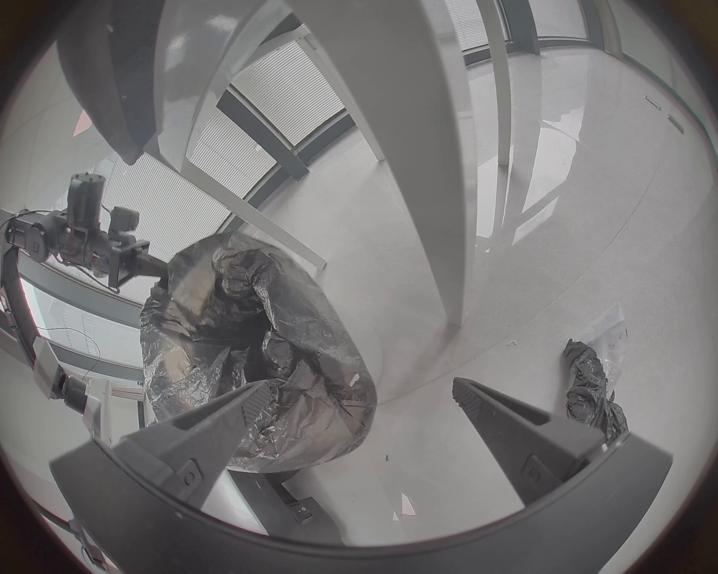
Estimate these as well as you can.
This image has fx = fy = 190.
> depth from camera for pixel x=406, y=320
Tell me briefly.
It's 33.6 centimetres away.
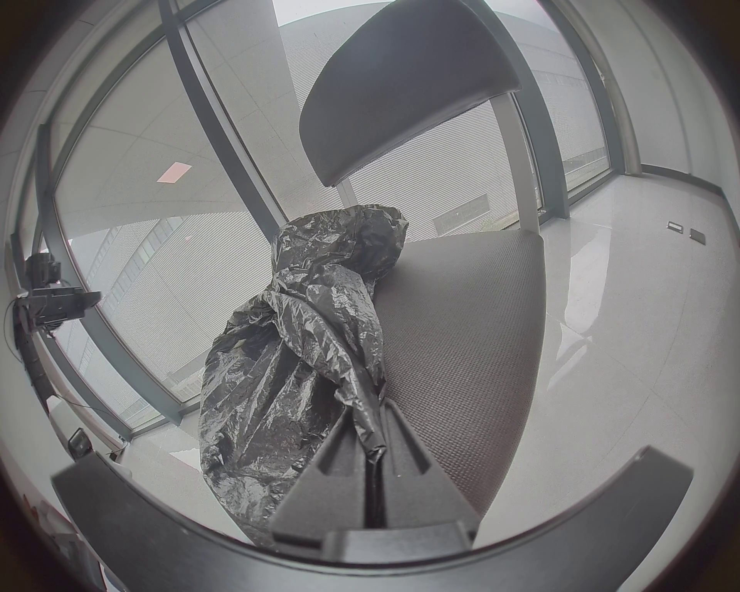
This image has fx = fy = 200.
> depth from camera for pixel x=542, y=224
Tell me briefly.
It's 91.3 centimetres away.
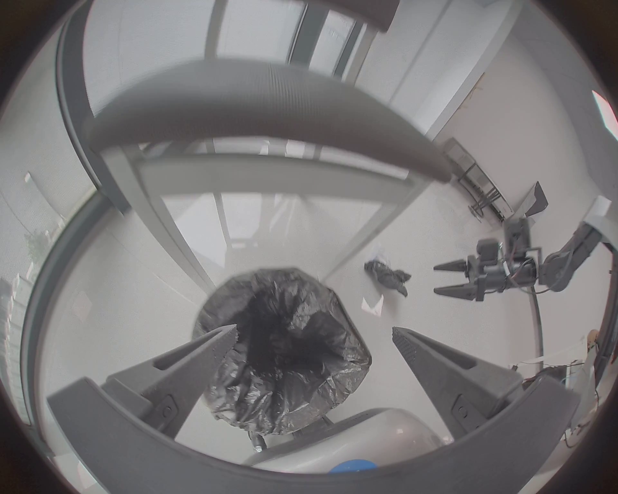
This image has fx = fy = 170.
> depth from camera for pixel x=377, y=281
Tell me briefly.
It's 59.1 centimetres away.
